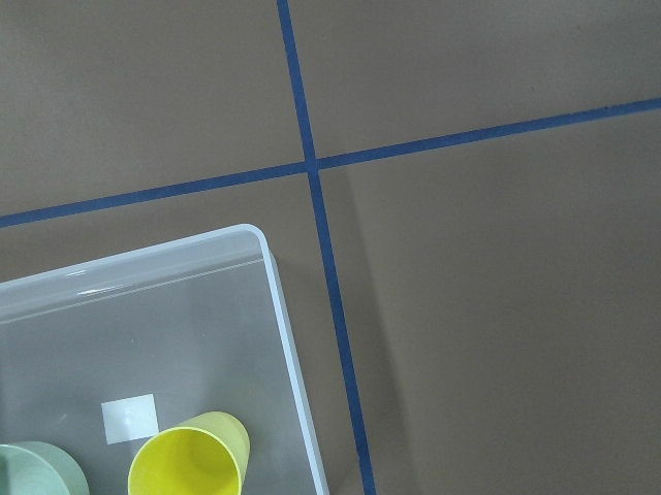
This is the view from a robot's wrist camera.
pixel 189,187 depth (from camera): 0.422 m
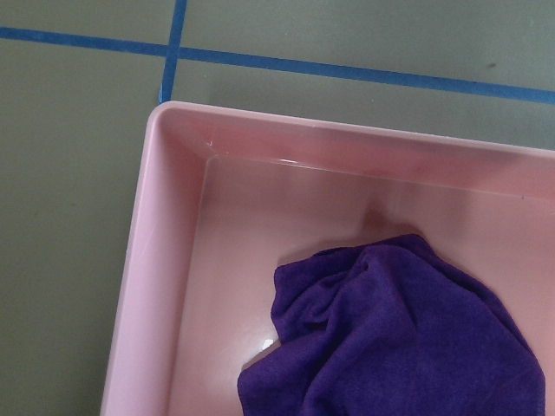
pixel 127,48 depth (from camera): 0.341 m
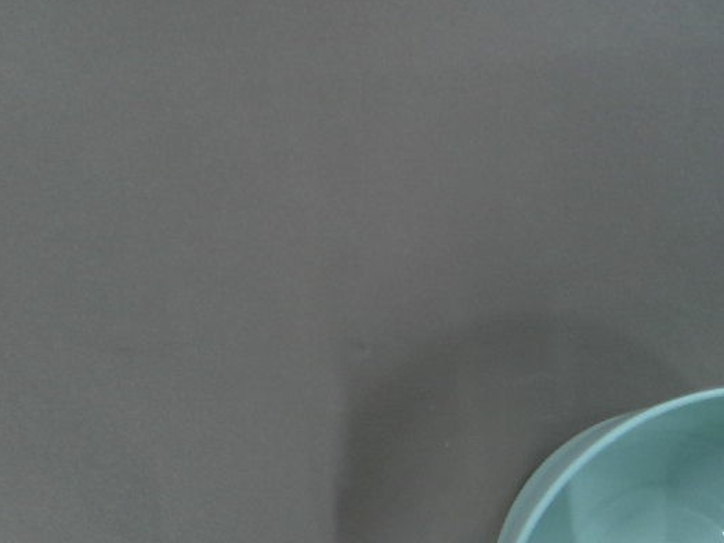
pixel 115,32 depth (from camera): 0.182 m
